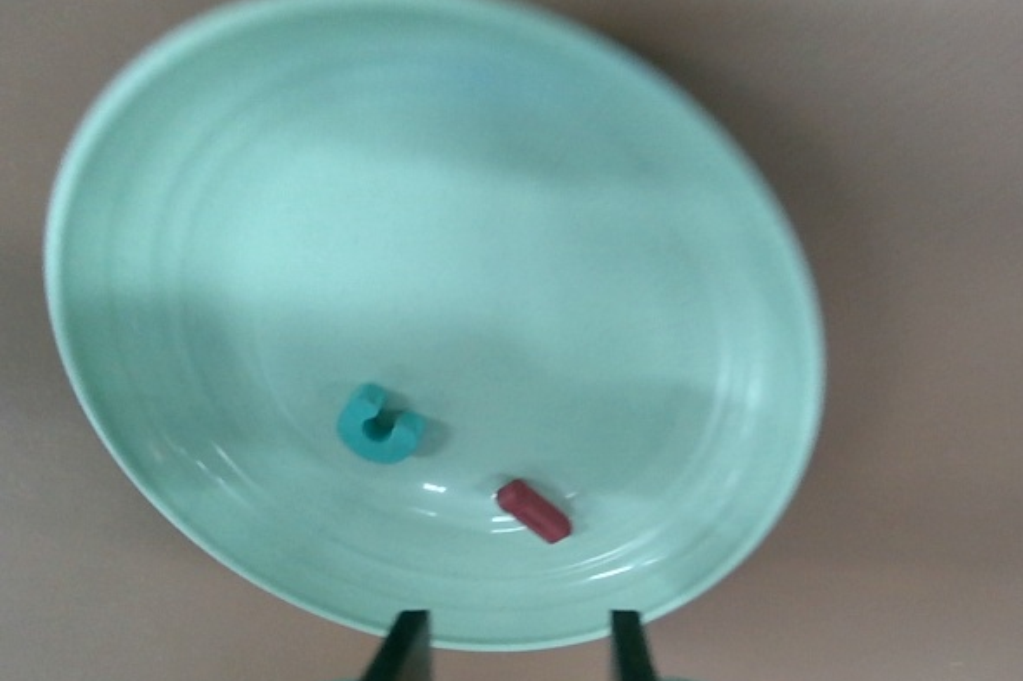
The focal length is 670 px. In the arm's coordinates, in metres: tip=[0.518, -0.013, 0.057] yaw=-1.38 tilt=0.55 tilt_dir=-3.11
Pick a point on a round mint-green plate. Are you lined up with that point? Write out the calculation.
Round mint-green plate: at (425, 193)
Where the gripper would land: (543, 480)
Error right in the image ≈ -0.027 m
Error up in the image ≈ 0.090 m
Image right, in the arm's axes = (cos(yaw), sin(yaw)) = (cos(-1.38), sin(-1.38)) = (0.190, -0.982)
Image up, in the arm's axes = (-sin(yaw), cos(yaw)) = (0.982, 0.190)
Move = error right × image right + error up × image up = -0.027 × (0.190, -0.982) + 0.090 × (0.982, 0.190) = (0.083, 0.044) m
New position = tip + move = (0.518, -0.013) + (0.083, 0.044) = (0.601, 0.031) m
Distance to move = √(0.083² + 0.044²) = 0.094 m
Lined up (within 0.02 m)? 0.094 ≥ 0.02, so no
